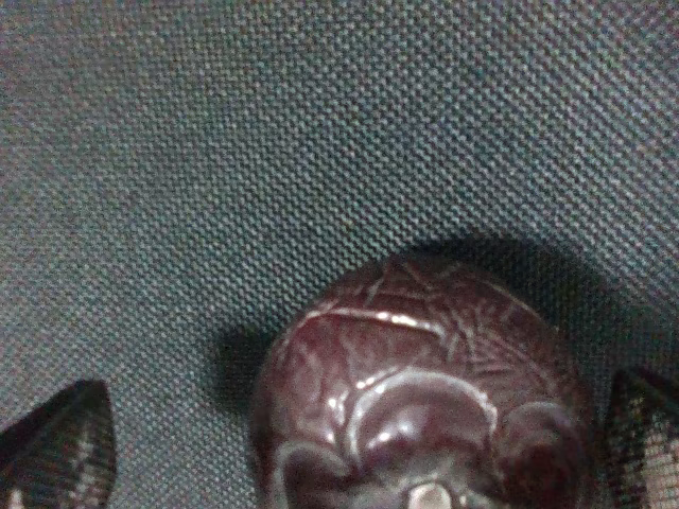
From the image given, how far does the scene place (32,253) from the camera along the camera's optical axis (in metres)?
0.15

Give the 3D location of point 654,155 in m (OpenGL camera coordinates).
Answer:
(0.062, 0.020, -0.129)

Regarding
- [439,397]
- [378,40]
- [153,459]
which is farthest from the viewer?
[153,459]

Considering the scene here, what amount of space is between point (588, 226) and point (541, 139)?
21 mm

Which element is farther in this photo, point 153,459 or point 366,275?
point 153,459

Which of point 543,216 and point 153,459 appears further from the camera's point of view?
point 153,459

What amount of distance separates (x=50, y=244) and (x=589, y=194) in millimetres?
116

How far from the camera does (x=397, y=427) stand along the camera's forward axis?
0.314 ft

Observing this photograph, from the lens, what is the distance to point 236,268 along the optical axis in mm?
143

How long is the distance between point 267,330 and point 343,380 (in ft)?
0.17

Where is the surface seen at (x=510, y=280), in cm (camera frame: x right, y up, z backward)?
(3.6, -0.5, -13.9)

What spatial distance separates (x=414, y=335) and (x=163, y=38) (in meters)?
0.08

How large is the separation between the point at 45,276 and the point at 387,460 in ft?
0.31

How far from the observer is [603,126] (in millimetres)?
128

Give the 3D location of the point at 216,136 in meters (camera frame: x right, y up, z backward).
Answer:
(-0.026, 0.025, -0.135)

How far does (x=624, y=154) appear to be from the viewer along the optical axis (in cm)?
12.9

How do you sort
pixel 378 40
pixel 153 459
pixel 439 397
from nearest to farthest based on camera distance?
pixel 439 397
pixel 378 40
pixel 153 459

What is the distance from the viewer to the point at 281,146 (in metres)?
0.13

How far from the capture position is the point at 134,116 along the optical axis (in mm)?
135

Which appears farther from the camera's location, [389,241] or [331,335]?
[389,241]

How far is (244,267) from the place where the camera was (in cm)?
14.3

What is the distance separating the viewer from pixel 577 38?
12.3 centimetres

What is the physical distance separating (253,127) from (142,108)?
0.076 ft
